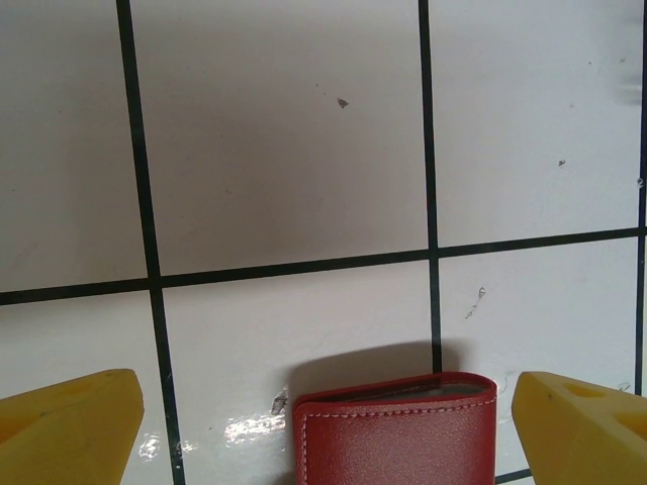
Input: What's the straight-line gap from fingertip to the red stitched card holder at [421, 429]?
Output: ~0.061 meters
